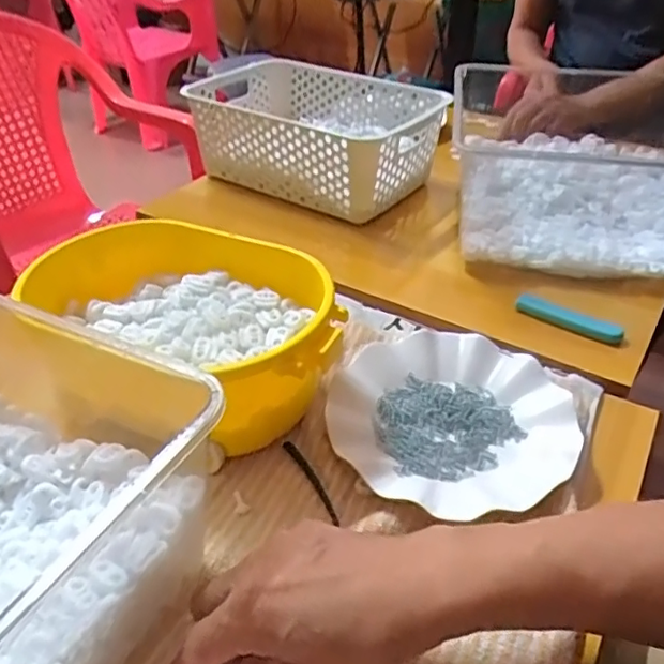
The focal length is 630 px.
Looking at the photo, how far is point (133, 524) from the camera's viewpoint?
1.091 feet

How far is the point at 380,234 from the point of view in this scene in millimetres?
743

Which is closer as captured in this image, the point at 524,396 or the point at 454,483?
the point at 454,483

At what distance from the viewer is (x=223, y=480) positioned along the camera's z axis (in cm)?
44.8

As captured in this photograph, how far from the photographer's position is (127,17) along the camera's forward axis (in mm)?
2211

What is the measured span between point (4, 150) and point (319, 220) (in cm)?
69.2

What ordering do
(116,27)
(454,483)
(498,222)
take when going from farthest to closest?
(116,27) > (498,222) > (454,483)

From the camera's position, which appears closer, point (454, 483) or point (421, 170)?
point (454, 483)

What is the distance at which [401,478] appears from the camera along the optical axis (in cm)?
43.8

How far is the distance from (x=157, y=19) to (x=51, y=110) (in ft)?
4.336

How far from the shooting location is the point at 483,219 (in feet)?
2.295

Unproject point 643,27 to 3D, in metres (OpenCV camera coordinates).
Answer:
(0.672, -0.658, 1.362)

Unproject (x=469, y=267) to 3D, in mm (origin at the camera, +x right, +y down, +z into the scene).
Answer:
(147, -69, 674)

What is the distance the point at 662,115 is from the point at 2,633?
3.836ft

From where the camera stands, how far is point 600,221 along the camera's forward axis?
0.743 metres

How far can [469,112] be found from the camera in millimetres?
1060

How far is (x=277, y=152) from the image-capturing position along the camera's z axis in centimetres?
75.9

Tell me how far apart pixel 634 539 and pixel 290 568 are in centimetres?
17.1

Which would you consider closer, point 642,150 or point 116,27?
point 642,150

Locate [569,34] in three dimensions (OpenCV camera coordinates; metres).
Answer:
(0.528, -0.661, 1.404)

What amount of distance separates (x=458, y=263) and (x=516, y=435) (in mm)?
251

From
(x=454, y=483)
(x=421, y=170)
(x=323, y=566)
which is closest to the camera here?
(x=323, y=566)

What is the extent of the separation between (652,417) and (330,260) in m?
0.367
